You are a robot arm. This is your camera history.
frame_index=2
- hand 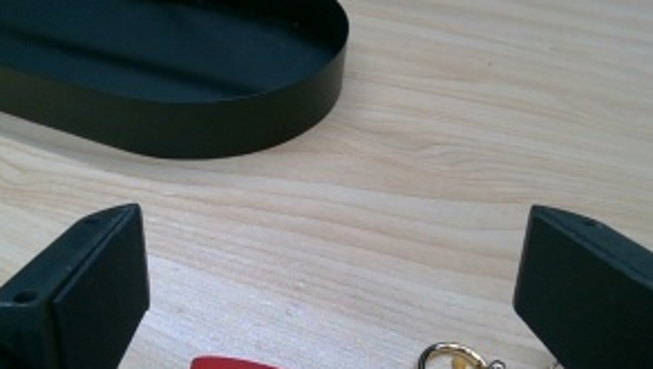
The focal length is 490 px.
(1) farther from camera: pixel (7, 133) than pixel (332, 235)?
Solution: yep
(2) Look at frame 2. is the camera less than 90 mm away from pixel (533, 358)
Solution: nope
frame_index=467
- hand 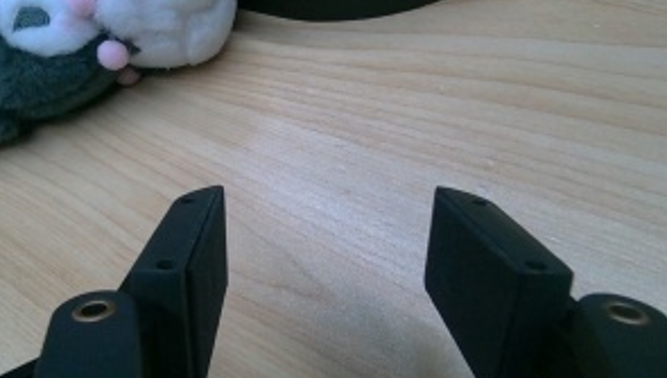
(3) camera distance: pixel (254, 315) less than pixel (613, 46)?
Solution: yep
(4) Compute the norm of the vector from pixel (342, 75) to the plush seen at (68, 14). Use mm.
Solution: 94
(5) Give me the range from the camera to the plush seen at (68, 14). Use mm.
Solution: 156
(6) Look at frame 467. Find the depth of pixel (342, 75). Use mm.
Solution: 176
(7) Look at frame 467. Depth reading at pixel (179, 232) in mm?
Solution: 80
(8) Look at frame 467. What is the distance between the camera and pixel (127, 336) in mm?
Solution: 60
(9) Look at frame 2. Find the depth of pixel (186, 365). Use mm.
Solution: 142
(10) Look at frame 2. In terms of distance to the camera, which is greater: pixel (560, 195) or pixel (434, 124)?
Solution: pixel (434, 124)
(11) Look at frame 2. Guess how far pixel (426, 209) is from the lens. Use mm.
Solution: 204
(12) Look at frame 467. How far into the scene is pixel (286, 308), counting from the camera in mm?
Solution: 129
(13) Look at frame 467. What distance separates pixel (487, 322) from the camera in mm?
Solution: 79
